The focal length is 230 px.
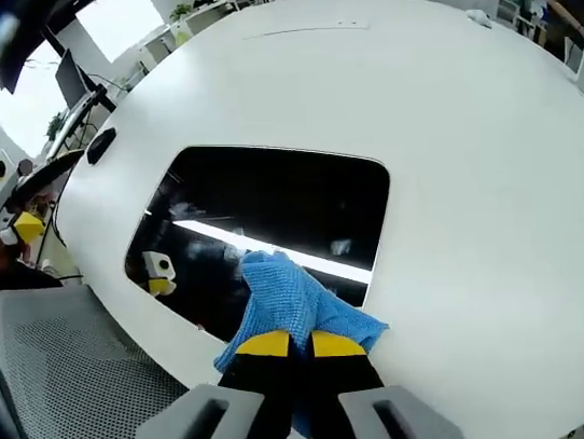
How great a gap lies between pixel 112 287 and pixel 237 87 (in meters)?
0.310

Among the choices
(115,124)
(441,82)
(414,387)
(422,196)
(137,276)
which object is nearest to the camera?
(414,387)

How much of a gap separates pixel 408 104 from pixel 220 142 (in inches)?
8.11

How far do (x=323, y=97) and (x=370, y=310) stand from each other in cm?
21.4

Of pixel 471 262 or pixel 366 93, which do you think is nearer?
pixel 471 262

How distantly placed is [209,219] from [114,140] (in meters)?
0.426

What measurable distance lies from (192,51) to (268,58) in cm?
44.2

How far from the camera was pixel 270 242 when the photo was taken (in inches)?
6.15

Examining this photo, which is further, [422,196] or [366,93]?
[366,93]

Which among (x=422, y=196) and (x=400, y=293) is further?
(x=422, y=196)

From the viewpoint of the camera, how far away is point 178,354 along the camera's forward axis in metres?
0.140

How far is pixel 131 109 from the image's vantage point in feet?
1.438

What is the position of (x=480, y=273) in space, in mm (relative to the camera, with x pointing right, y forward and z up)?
(127, 111, -34)

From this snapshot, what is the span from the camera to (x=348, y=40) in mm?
293

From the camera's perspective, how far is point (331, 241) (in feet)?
0.476

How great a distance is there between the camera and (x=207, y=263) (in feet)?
0.535

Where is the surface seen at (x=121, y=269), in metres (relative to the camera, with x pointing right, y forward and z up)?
(-0.189, 0.196, -0.053)

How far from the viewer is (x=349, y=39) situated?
0.296 metres

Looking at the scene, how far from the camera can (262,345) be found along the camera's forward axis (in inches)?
3.26

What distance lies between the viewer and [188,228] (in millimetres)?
184

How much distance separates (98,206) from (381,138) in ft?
1.338

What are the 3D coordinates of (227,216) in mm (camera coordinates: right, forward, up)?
(-51, 177, 3)

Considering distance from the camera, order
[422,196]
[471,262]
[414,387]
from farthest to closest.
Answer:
[422,196], [471,262], [414,387]
